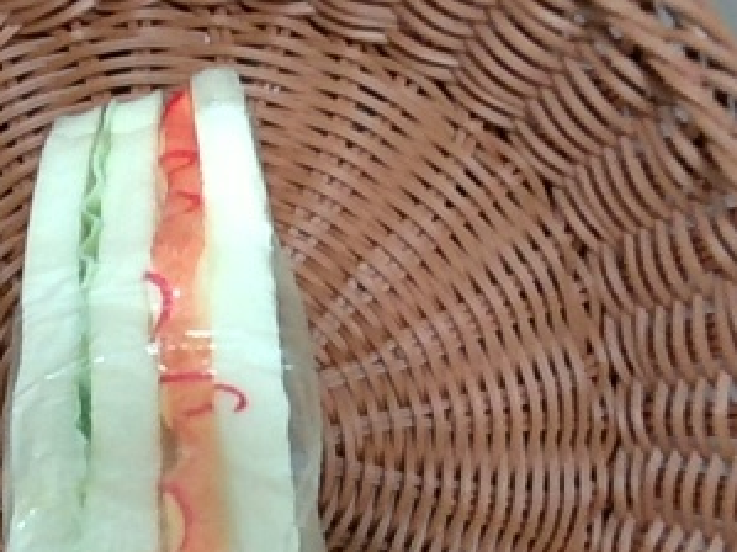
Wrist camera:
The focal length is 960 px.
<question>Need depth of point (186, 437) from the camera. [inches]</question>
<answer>6.1</answer>
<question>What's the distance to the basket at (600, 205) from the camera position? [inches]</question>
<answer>9.5</answer>
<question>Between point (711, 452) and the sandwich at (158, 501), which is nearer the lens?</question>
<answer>sandwich at (158, 501)</answer>
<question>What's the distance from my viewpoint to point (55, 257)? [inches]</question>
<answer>7.2</answer>
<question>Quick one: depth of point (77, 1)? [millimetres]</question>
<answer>227</answer>
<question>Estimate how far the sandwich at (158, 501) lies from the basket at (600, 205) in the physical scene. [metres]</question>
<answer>0.138</answer>
